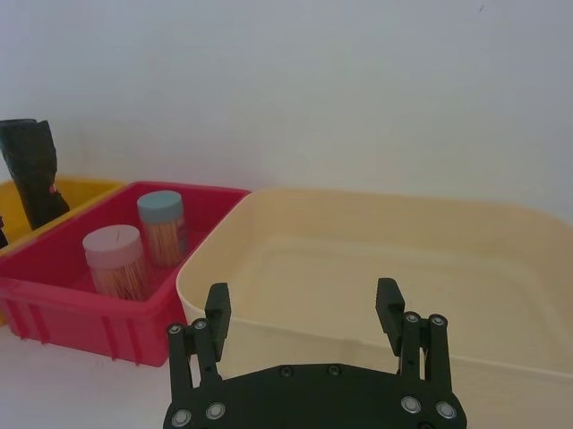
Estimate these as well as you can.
Compute the depth of the spot at 268,147 in camera coordinates. Tell me briefly.
Answer:
45.6 cm or so.
What's the straight distance from the spot at 437,273 over to the spot at 268,147? Tell me briefly.
Answer:
Best guess: 25.8 cm.
What's the distance between the spot at 397,300 and the spot at 334,147? Tell me briefly.
Answer:
~30.8 cm
Measured from the camera, is the spot at 20,369 farther than the spot at 334,147? Return a boolean.
Answer:
false
Estimate depth: the spot at 437,273. Tell me briefly.
Answer:
Estimated at 41.8 cm.
How far away from the viewer does the spot at 420,113 sit? Tell me briefly.
Answer:
It's roughly 40.0 cm from the lens.
Tell me the distance from the viewpoint to the spot at 209,17. Tell me briefly.
Answer:
I'd estimate 40.6 cm.
Estimate how far from the lens the spot at 397,300 is. Tell me briefly.
Answer:
The spot at 397,300 sits about 15.4 cm away.
